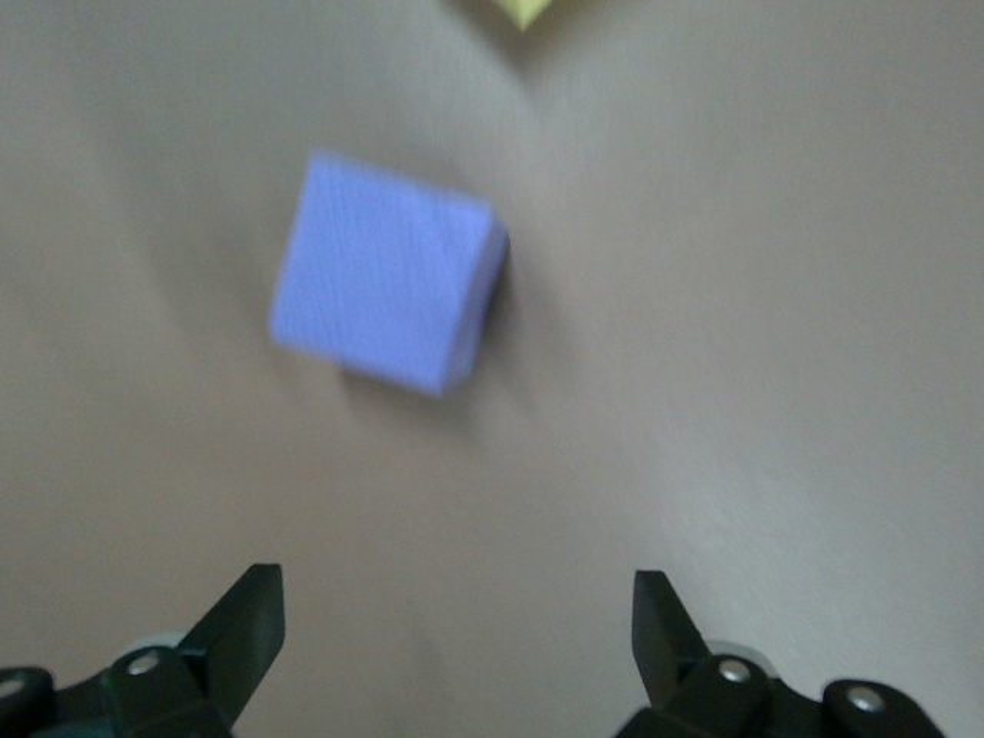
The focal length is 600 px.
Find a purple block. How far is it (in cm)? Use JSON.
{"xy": [394, 257], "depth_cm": 18.5}
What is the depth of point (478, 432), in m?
0.25
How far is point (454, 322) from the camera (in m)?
0.19
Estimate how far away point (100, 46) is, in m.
0.25
